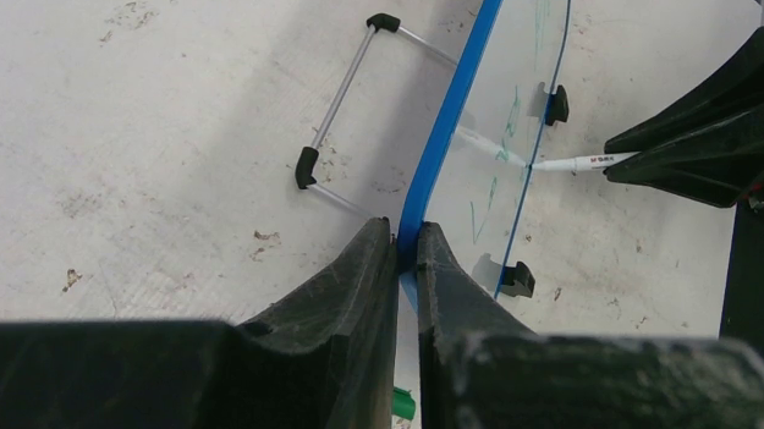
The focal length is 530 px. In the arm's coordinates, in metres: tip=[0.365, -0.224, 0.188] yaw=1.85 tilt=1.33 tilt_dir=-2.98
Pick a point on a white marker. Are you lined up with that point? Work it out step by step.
White marker: at (593, 161)
Where the gripper would land, going straight down: (284, 316)
Offset right in the picture ≈ 0.183 m
Offset up in the picture ≈ 0.108 m
Picture right, in the arm's axes = (cos(yaw), sin(yaw)) = (cos(1.85), sin(1.85)) = (-0.276, 0.961)
Picture up, in the arm's axes = (-sin(yaw), cos(yaw)) = (-0.961, -0.276)
Move = offset right × picture right + offset up × picture up = 0.183 × (-0.276, 0.961) + 0.108 × (-0.961, -0.276) = (-0.154, 0.146) m
Goal = tip + move = (0.365, -0.224) + (-0.154, 0.146) = (0.211, -0.078) m
Distance to move = √((-0.154)² + 0.146²) = 0.212 m
Lined up (within 0.02 m)? 0.212 ≥ 0.02, so no
